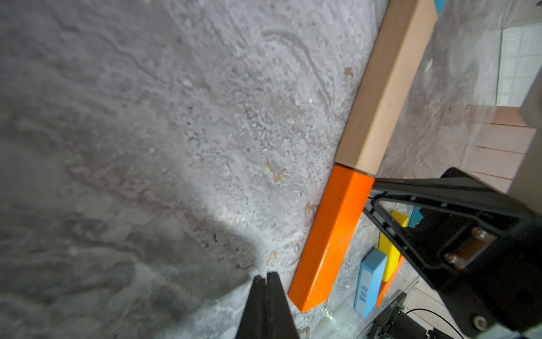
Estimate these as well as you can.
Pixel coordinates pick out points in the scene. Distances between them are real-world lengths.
The spot at (x=207, y=69) and the spot at (x=394, y=307) sit about 568 millimeters from each other.
The spot at (x=332, y=63) has a depth from the camera of 88 millimeters.
Between the spot at (x=165, y=46) and the spot at (x=212, y=287), the greater distance from the camera belongs to the spot at (x=212, y=287).
The depth gap between the spot at (x=207, y=69) and the farther spot at (x=394, y=307) is 366 millimeters.
